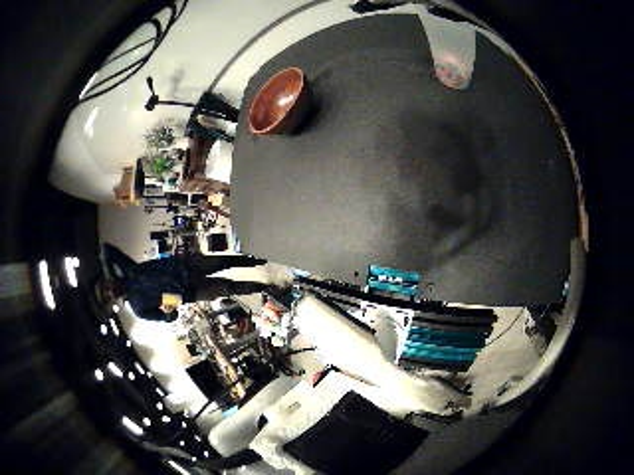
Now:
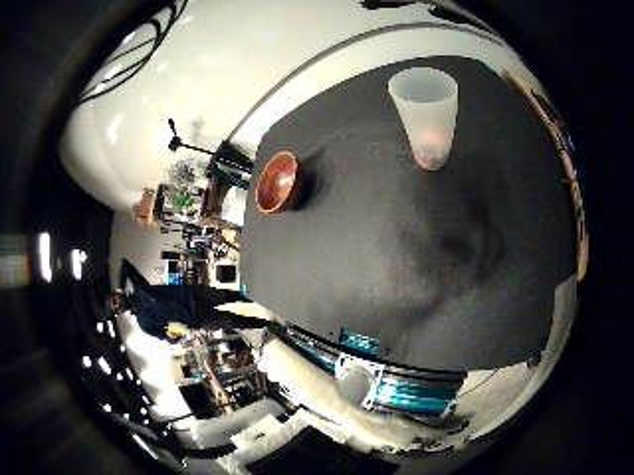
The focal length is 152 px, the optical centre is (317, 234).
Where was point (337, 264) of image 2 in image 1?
[360, 185]
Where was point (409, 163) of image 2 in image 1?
[432, 82]
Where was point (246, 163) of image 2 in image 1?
[230, 110]
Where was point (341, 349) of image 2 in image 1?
[362, 297]
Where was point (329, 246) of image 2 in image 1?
[348, 166]
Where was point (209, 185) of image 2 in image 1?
[190, 144]
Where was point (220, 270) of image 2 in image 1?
[211, 240]
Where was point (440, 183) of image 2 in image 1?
[466, 102]
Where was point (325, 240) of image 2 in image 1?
[342, 161]
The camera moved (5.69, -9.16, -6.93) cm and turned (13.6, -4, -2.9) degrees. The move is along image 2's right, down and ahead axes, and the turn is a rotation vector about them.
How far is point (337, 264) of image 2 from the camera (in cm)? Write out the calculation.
Same point in image 1: (360, 185)
Lens distortion: small
Without the rotation = (360, 185) rotated by (-13.6, 4, 2.9) degrees = (371, 224)
Shift in y = 224 - 264 = -40 px
Pixels from centre = 224 - 234 = -10 px
Depth = (focal length * move down - pixels from centre * move ahead) / shift = (152 * (-9.16) - (-10) * (-6.93)) / (-40) = (-1392.32 - 69.3) / (-40) = -1461.62 / (-40) = 36.5 cm
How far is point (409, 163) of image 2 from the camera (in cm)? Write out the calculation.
Same point in image 1: (432, 82)
Lens distortion: too large to triangulate
Depth by eye: about 27.5 cm
